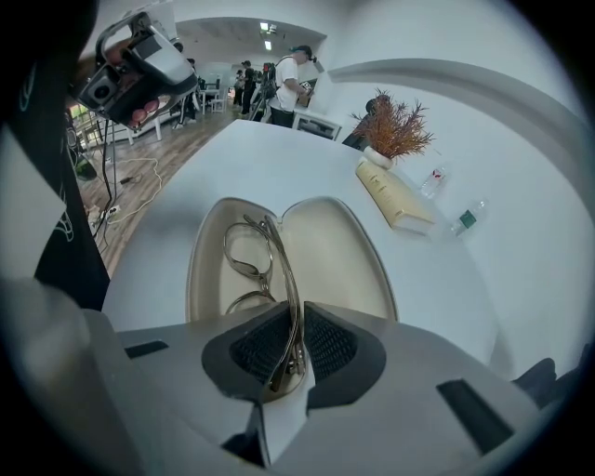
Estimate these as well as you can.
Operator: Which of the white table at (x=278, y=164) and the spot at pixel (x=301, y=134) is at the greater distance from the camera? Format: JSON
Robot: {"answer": "spot at pixel (x=301, y=134)"}
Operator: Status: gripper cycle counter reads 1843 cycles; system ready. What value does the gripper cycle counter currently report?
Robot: The gripper cycle counter reports 1843 cycles.
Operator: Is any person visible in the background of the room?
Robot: Yes, people are visible in the background.
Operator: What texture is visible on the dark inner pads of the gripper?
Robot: A fine, raised grid-like texture
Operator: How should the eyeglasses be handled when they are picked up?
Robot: They should be grasped gently by the frame, avoiding pressure on the lenses and bending of the thin arms.
